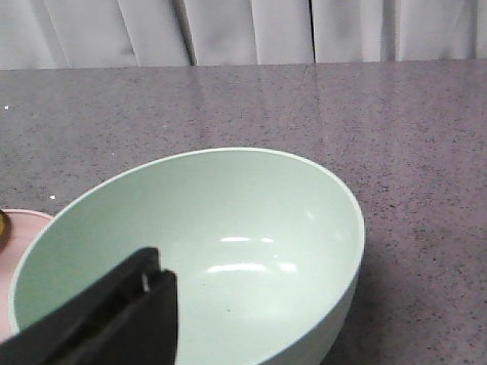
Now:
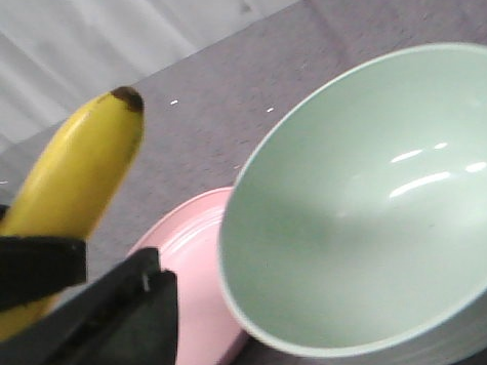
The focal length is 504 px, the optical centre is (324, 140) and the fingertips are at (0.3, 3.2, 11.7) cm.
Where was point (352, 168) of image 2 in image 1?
[177, 235]
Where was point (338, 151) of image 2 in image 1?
[174, 215]
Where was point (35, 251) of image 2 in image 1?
out of view
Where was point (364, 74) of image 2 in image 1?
[220, 156]
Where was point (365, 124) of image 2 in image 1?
[208, 200]
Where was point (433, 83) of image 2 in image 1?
[281, 185]
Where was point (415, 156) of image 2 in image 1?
[241, 242]
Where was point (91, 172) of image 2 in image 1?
out of view
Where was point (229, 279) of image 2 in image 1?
[16, 301]
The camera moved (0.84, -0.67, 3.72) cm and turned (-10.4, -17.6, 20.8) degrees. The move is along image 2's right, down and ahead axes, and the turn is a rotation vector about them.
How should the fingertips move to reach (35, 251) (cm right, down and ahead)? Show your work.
In image 1: out of view, so can't triangulate
Depth ≈ 21.7 cm
Right of the camera ≈ -12.3 cm
Down from the camera ≈ 4.7 cm
Offset = (right, down, depth) − fingertips = (-12.3, 4.7, 21.7) − (0.3, 3.2, 11.7) = (-12.6, 1.5, 10.0) cm
Between the fingers? no
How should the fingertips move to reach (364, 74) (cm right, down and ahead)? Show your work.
In image 1: (220, 156)
Lens distortion: small
Corrected for the turn = (220, 156) rotated by (10.4, 17.6, -20.8) degrees = (369, 74)
Parallax in x = 369 − 364 = 5 px, too small to triangulate
Depth ≈ 34.4 cm
Right of the camera = (x − centre x) × depth ÷ focal length = (364 − 324) × 34.4 ÷ 504 = 2.7 cm
Down from the camera = (y − centre y) × depth ÷ focal length = (74 − 140) × 34.4 ÷ 504 = -4.5 cm
Offset = (right, down, depth) − fingertips = (2.7, -4.5, 34.4) − (0.3, 3.2, 11.7) = (2.4, -7.7, 22.7) cm
Between the fingers? no
